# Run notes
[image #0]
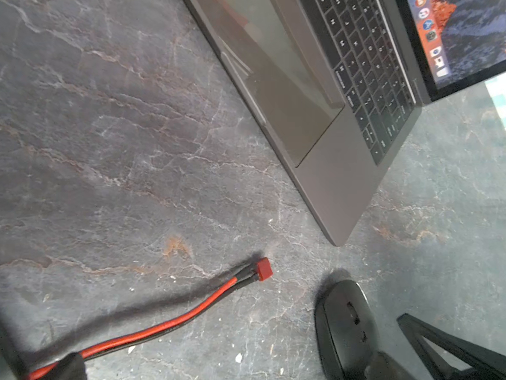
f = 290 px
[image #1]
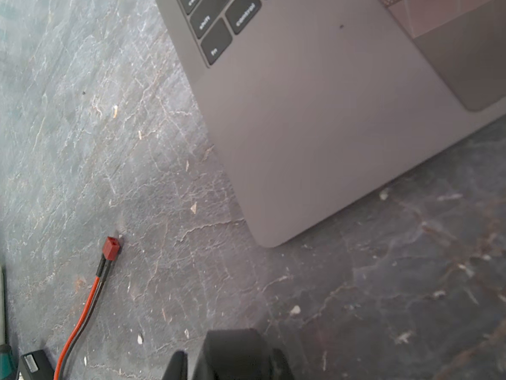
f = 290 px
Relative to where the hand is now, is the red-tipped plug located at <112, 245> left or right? left
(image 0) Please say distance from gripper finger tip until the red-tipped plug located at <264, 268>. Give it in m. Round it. 0.12
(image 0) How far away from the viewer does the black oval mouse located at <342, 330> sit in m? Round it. 0.24
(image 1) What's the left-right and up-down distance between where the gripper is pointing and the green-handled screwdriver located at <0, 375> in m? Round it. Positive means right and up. -0.24, -0.20
